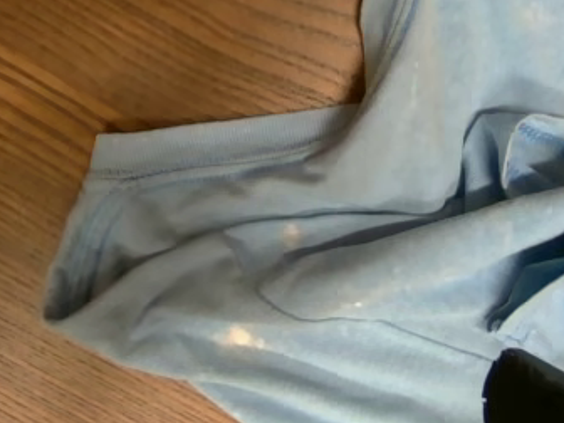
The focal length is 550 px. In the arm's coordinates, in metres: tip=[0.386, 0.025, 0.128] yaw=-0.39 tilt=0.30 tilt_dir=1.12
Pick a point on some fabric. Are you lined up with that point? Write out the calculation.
Fabric: at (314, 257)
Going straight down, the gripper lands at: (224, 209)
Gap right in the image ≈ 0.038 m
Gap up in the image ≈ -0.020 m
Image right, in the arm's axes = (cos(yaw), sin(yaw)) = (cos(-0.39), sin(-0.39)) = (0.925, -0.380)
Image up, in the arm's axes = (-sin(yaw), cos(yaw)) = (0.380, 0.925)
Move = gap right × image right + gap up × image up = 0.038 × (0.925, -0.380) + (-0.020) × (0.380, 0.925) = (0.028, -0.033) m
Goal = tip + move = (0.386, 0.025) + (0.028, -0.033) = (0.414, -0.008) m
Distance to move = √(0.028² + (-0.033)²) = 0.043 m
Lined up (within 0.02 m)? 0.043 ≥ 0.02, so no
